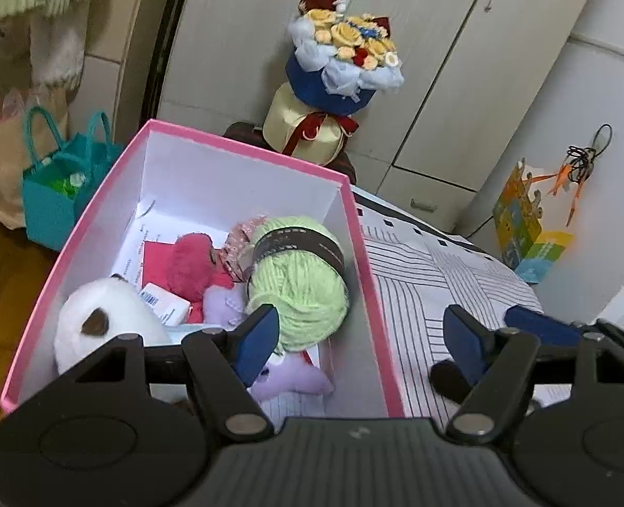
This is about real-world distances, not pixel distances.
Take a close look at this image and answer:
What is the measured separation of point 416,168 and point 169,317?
40.31 inches

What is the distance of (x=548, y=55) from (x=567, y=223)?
1.801ft

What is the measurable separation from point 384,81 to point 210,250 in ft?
1.877

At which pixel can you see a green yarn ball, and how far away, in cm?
(296, 301), 26.3 cm

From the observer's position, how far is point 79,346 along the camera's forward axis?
17.6 cm

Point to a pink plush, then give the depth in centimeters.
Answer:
(192, 265), 30.8 centimeters

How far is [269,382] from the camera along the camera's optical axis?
27.7 cm

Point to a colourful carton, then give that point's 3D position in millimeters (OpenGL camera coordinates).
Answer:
(525,223), at (505, 65, -825)

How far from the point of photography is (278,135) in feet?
2.782

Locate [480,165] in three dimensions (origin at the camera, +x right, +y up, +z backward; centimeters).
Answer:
(55.0, 28.5, -116.2)

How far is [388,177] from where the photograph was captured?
3.845ft

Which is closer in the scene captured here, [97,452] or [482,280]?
[97,452]

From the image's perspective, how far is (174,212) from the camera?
0.395m

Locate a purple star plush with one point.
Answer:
(296, 376)

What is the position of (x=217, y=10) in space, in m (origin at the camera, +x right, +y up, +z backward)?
(-0.249, 0.585, -0.799)

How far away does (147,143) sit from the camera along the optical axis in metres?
0.340

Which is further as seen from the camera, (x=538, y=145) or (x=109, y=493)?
(x=538, y=145)

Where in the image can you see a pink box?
[376,296]

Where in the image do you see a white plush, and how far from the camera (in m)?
(104, 322), 0.181 m

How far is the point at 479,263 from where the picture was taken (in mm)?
600

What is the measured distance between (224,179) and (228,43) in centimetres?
67.8

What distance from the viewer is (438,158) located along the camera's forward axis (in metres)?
1.135

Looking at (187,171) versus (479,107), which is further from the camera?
(479,107)
